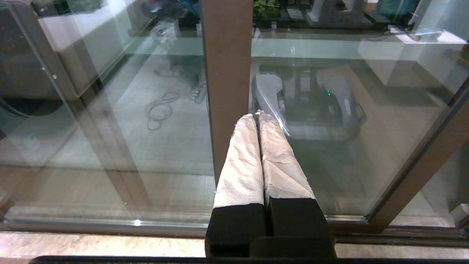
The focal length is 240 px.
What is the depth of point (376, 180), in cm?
75.8
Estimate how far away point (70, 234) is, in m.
1.043
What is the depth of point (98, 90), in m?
0.537
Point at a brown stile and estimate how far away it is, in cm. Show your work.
Pixel: (227, 73)
Edges: (207, 92), (249, 92)
Apparent size = 249 - 207 = 42 px
True size ≈ 8.6 cm
Distance from the camera = focal length × true size / apparent size = 240 × 8.6 / 42 = 49.1 cm
